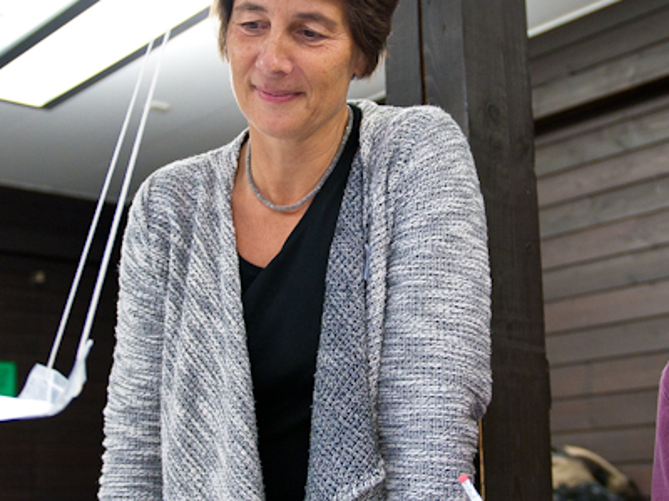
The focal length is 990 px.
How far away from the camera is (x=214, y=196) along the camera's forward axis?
119 cm

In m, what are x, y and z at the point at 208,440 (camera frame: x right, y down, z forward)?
(-0.14, 0.21, 1.07)

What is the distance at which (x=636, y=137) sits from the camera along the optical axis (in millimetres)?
3681

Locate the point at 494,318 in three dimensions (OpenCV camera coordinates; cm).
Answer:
(23, 10, 142)

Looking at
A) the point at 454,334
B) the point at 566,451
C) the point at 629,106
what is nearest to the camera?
the point at 454,334

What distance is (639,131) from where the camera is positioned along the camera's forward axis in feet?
12.1

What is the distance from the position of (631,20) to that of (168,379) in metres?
3.05

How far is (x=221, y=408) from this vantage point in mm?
1066

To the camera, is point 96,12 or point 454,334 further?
point 96,12

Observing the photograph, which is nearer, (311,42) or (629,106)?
(311,42)

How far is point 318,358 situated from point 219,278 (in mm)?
165

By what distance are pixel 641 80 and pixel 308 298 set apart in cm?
283

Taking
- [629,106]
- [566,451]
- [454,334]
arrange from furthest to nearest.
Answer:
1. [629,106]
2. [566,451]
3. [454,334]

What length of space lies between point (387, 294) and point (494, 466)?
47 centimetres

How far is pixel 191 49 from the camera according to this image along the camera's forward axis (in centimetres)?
404

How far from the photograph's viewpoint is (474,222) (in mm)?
1033

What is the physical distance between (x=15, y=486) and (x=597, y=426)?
370cm

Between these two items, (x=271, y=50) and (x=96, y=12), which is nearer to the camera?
(x=271, y=50)

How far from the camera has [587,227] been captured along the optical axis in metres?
3.79

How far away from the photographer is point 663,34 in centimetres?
359

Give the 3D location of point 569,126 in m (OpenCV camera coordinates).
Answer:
(0.93, -0.49, 3.94)

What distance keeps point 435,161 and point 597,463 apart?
2.37m

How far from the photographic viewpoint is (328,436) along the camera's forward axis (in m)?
0.98
